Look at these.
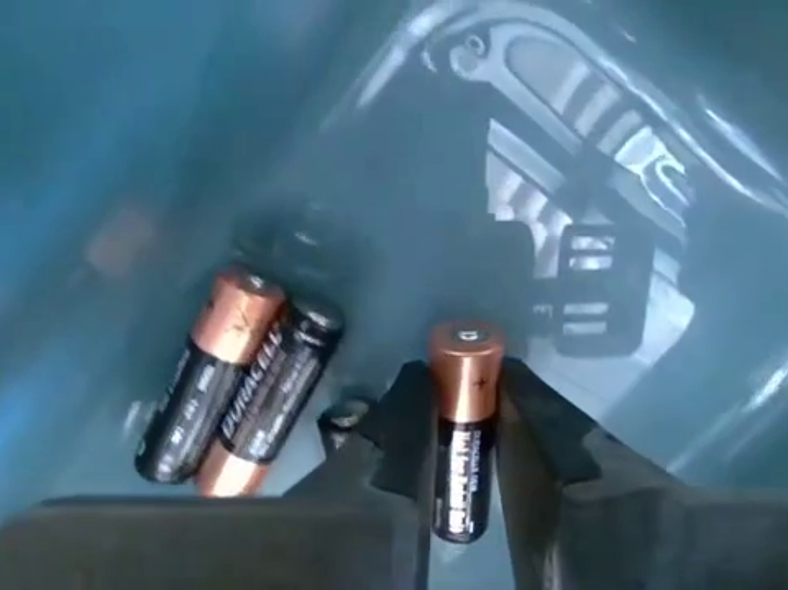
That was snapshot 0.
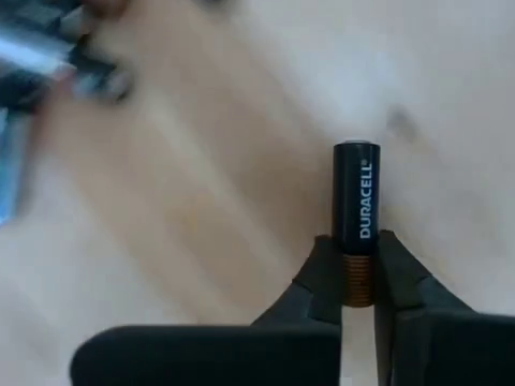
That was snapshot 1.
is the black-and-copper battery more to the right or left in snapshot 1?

right

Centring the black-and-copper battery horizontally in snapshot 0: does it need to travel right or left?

right

